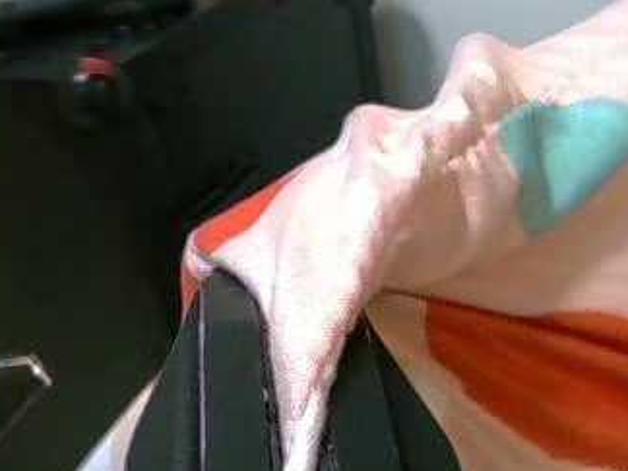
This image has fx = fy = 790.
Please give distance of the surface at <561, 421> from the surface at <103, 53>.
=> Approx. 39 centimeters.
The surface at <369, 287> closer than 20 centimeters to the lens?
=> Yes.
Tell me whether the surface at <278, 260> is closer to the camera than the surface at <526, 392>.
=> Yes.
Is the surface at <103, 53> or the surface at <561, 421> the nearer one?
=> The surface at <561, 421>.
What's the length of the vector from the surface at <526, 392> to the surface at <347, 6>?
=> Approx. 61 centimeters.
